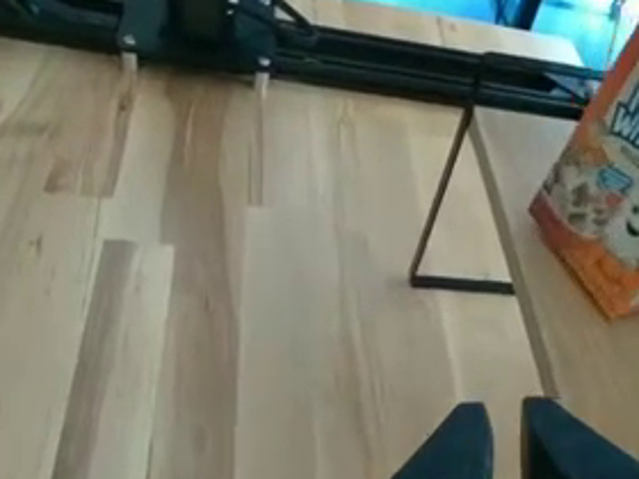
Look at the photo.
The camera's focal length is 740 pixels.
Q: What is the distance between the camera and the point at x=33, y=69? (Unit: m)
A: 0.635m
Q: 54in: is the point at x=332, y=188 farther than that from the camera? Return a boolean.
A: false
